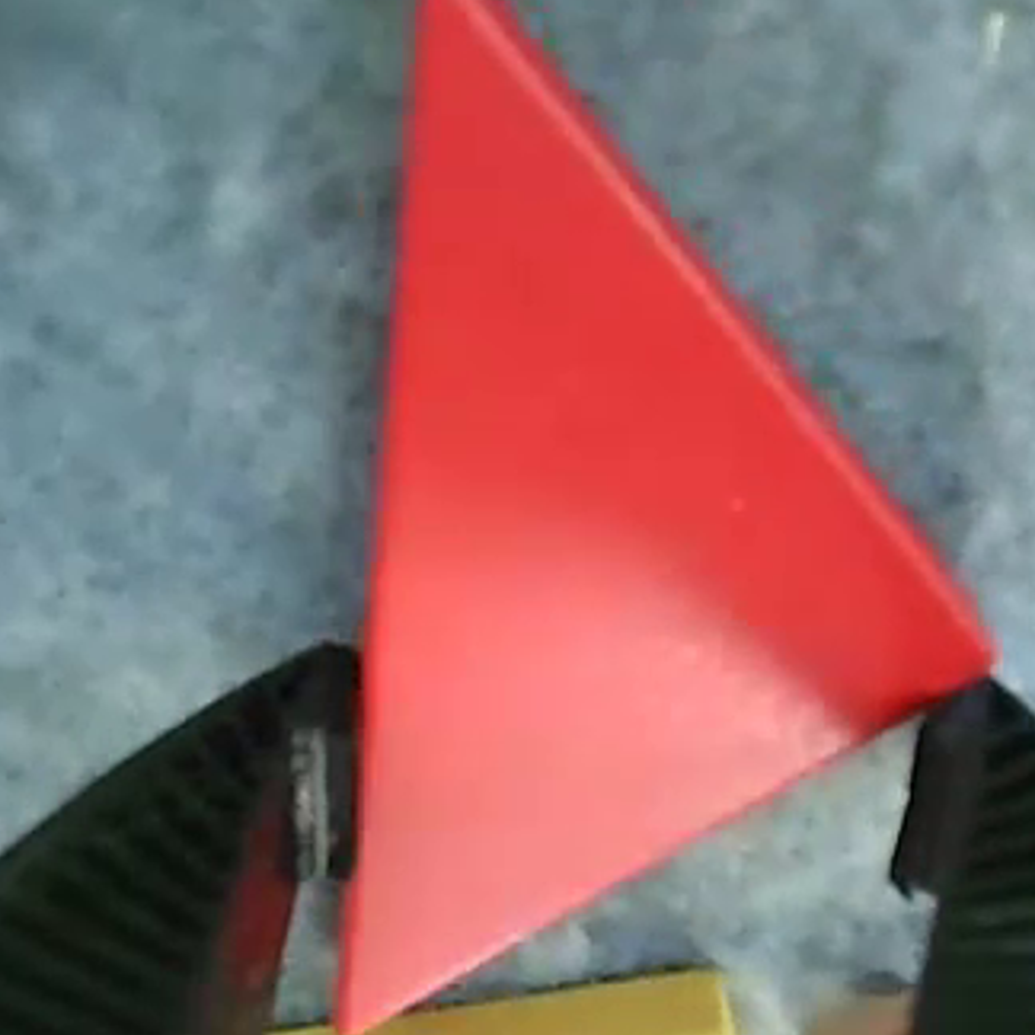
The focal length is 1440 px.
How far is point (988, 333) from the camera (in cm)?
10.7
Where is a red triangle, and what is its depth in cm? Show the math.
Position in the image: (653, 595)
Opposite edges: (381, 482), (913, 525)
Span in pixels = √((913 - 381)² + (525 - 482)²) = 534 px
Real span ≈ 3.9 cm
Distance from the camera = focal length · real span / span in pixels = 1440 · 3.9 / 534 = 10.5 cm
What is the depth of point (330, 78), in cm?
10.0
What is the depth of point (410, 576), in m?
0.107
